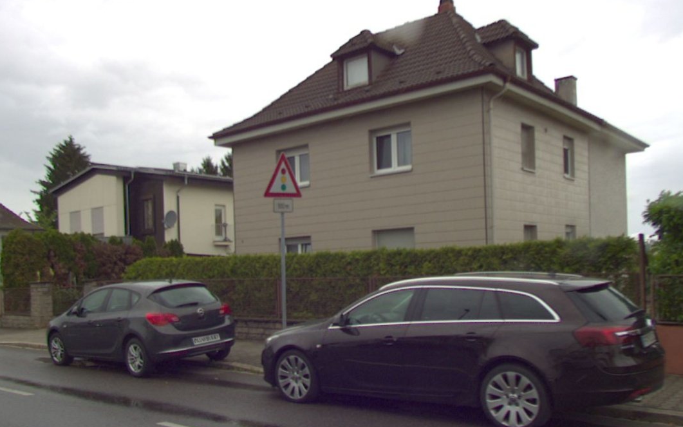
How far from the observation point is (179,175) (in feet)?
111

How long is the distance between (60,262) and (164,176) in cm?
1226

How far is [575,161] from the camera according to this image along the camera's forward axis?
22.1 meters

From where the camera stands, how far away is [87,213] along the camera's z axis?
3581 cm

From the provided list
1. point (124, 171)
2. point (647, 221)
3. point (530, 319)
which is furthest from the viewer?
point (124, 171)

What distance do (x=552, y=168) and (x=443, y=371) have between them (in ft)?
49.7

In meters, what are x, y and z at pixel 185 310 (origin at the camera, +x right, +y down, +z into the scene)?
(-2.46, 1.49, 9.95)

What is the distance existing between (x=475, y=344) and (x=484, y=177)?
36.0 feet

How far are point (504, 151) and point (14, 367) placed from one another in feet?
42.6

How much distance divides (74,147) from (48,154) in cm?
329

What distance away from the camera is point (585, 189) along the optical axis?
74.7 ft

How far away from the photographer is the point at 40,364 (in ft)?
38.7

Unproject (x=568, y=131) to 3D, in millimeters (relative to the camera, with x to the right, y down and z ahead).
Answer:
(7442, -2566, 21821)

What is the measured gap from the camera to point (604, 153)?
25.4 m

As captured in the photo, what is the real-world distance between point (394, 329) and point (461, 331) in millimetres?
724

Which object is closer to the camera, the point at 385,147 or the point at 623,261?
the point at 623,261

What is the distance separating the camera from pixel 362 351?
713 cm

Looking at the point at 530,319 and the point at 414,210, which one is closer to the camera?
the point at 530,319

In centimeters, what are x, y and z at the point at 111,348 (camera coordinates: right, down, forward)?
(-379, 215, 1025)

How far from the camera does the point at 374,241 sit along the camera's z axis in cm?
1893

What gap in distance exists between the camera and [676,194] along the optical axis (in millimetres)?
8844

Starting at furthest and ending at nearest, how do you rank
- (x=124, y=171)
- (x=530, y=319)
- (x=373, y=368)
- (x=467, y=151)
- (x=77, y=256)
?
(x=124, y=171) → (x=77, y=256) → (x=467, y=151) → (x=373, y=368) → (x=530, y=319)

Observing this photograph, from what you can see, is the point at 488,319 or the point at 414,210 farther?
the point at 414,210
